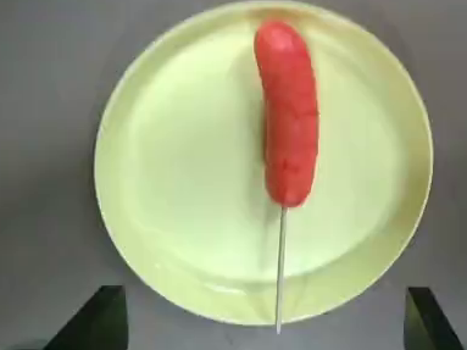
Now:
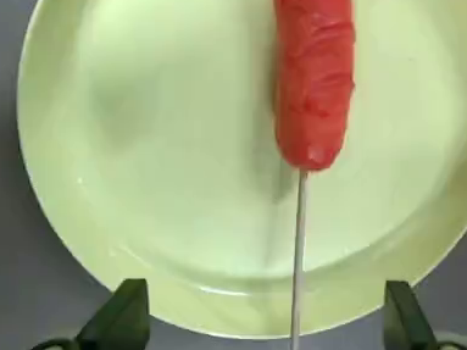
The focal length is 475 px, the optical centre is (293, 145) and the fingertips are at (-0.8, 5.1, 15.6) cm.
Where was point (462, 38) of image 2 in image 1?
[399, 115]
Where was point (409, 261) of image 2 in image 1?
[365, 269]
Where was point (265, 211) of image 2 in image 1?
[258, 233]
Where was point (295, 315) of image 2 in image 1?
[278, 309]
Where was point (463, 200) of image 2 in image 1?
[403, 226]
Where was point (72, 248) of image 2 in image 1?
[126, 257]
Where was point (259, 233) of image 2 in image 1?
[254, 248]
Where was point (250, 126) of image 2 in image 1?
[247, 174]
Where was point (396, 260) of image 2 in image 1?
[356, 268]
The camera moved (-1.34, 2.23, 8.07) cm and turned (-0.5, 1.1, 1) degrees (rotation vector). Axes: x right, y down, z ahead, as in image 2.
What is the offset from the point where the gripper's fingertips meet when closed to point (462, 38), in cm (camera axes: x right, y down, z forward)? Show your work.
Same point in image 1: (399, 115)
Lens distortion: small
With the camera's turn undone = (399, 115) rotated by (0.5, -1.1, -1) degrees = (389, 109)
Shift in x = 389 - 462 = -73 px
Pixels from centre = 389 - 293 = 96 px
Depth = (focal length × move right - pixels from centre × move ahead) / shift = (475 × (-1.34) - 96 × 8.07) / (-73) = (-636.5 - 774.72) / (-73) = -1411.22 / (-73) = 19.3 cm
Right of the camera = (x - centre x) × depth / focal length = (462 - 293) × 19.3 / 475 = 6.9 cm
Down from the camera = (y - centre y) × depth / focal length = (38 - 145) × 19.3 / 475 = -4.3 cm
Offset = (right, down, depth) - fingertips = (6.9, -4.3, 19.3) - (-0.8, 5.1, 15.6) = (7.7, -9.4, 3.7) cm
Between the fingers? no
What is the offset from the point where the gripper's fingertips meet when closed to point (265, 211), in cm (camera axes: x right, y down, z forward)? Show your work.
Same point in image 1: (258, 233)
Lens distortion: small
With the camera's turn undone = (258, 233) rotated by (0.5, -1.1, -1) degrees = (250, 230)
Shift in y = 230 - 211 = 19 px
Pixels from centre = 230 - 145 = 85 px
Depth = (focal length × move down - pixels from centre × move ahead) / shift = (475 × 2.23 - 85 × 8.07) / 19 = (1059.25 - 685.95) / 19 = 373.3 / 19 = 19.6 cm
Right of the camera = (x - centre x) × depth / focal length = (265 - 293) × 19.6 / 475 = -1.2 cm
Down from the camera = (y - centre y) × depth / focal length = (211 - 145) × 19.6 / 475 = 2.7 cm
Offset = (right, down, depth) - fingertips = (-1.2, 2.7, 19.6) - (-0.8, 5.1, 15.6) = (-0.4, -2.4, 4.0) cm
Between the fingers? no
